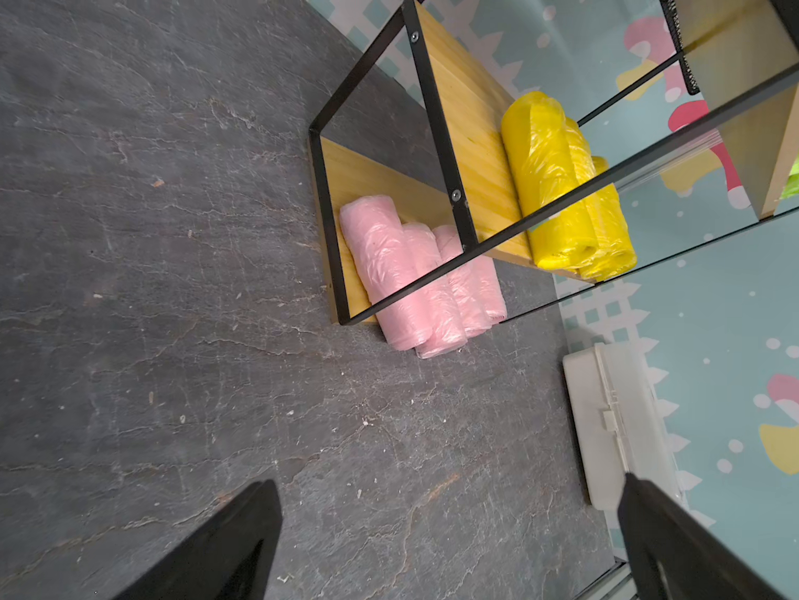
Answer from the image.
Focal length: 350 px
From the hand camera, give the pink roll at (368, 217)'s vertical offset from the gripper centerline. 6 mm up
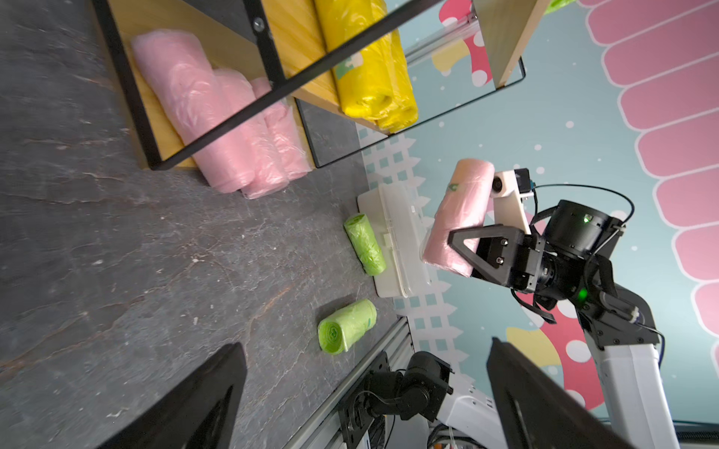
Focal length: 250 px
From the hand camera, give the yellow roll at (345, 16)'s vertical offset from the gripper centerline. 135 mm up
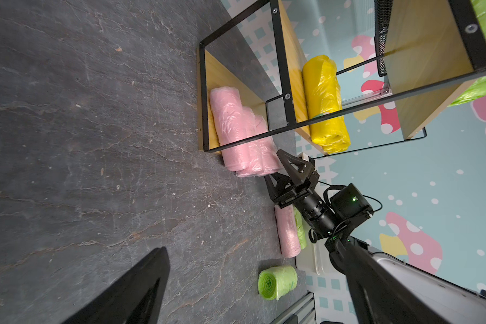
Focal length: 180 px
From the hand camera, give the yellow roll at (322, 89)'s vertical offset from the gripper centerline. 48 mm up
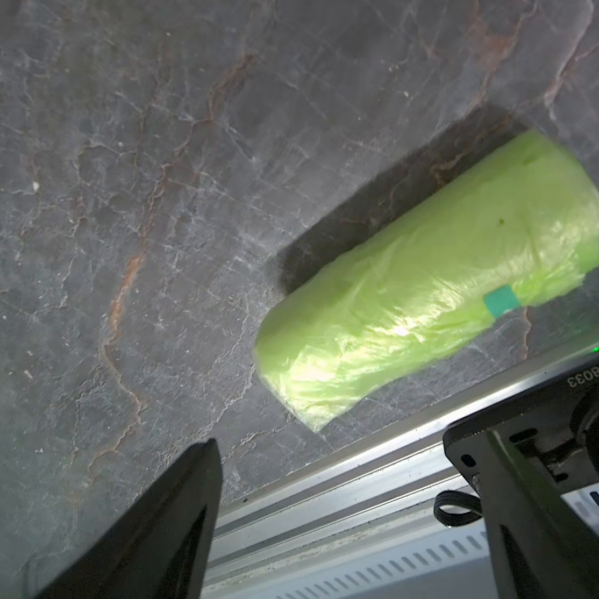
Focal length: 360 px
From the hand camera, give the end green roll at (505, 239)'s vertical offset from the gripper centerline. 41 mm up
